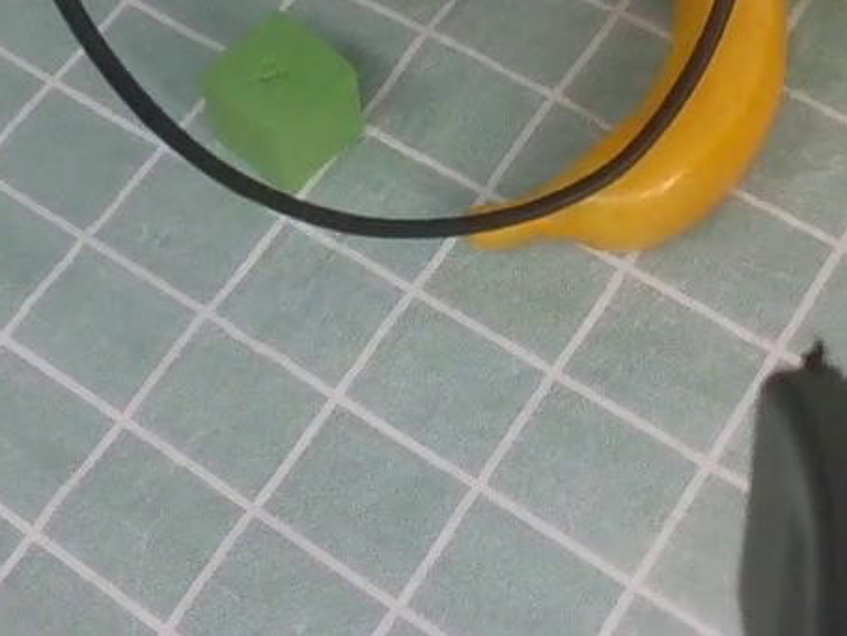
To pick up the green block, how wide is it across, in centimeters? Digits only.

4.7

